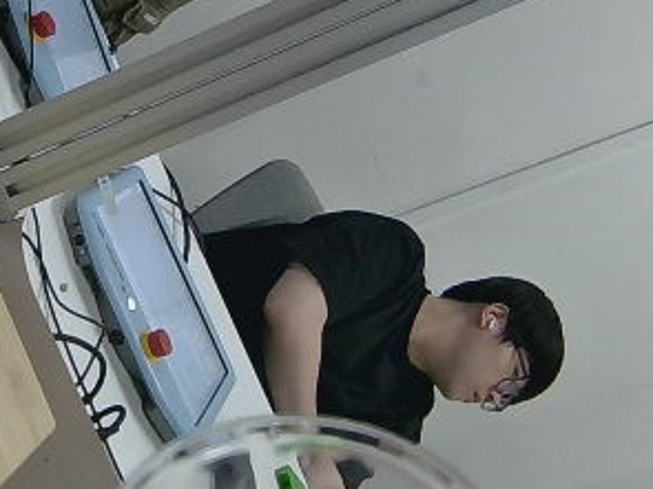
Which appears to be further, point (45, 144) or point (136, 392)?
point (136, 392)

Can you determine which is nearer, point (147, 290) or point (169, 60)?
point (169, 60)

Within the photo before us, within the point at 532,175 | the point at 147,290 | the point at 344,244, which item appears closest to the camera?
the point at 147,290

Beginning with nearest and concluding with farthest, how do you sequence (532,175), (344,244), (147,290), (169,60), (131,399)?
(169,60), (131,399), (147,290), (344,244), (532,175)

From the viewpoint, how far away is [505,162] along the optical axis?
2587 millimetres

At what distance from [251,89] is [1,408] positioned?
0.249 meters

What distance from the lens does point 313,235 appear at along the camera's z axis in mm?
1674

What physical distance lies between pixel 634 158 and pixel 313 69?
6.739ft

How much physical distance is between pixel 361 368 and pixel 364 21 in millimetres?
1156

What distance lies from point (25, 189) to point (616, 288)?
7.132ft

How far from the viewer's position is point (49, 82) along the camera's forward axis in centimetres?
106.8

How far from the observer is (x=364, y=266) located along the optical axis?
5.507ft

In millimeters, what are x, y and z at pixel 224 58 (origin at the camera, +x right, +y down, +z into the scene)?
(-64, -118, 643)

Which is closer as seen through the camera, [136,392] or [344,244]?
[136,392]

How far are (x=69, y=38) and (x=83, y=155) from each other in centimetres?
53.2

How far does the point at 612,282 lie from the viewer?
2645 mm

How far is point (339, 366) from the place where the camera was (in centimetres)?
171.6

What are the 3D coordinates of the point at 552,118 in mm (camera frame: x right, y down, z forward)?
(543, -309, 2546)

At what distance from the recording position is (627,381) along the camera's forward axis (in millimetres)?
2708

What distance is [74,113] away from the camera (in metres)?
0.661

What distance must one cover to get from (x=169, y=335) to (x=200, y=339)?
86mm

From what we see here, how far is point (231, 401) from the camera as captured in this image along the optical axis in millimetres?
1322

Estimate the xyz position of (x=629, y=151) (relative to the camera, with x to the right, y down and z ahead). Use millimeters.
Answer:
(721, -227, 2550)
